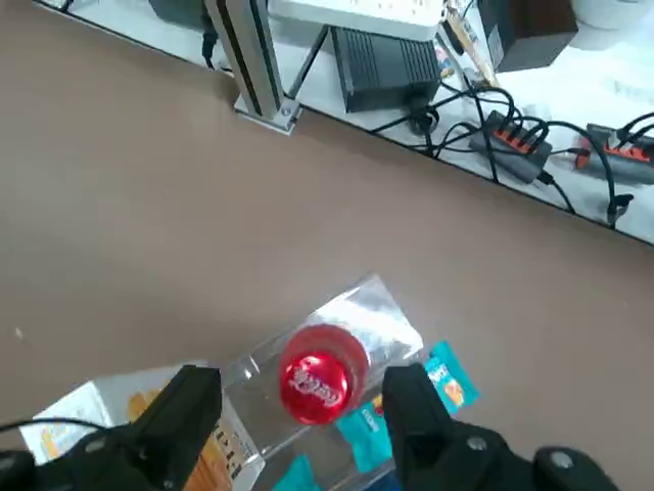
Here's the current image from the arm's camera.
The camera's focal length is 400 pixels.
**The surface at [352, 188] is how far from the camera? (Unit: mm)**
513mm or so.

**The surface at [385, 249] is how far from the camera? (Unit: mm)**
496mm or so.

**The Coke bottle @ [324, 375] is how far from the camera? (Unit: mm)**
144mm or so.

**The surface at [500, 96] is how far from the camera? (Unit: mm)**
536mm or so.

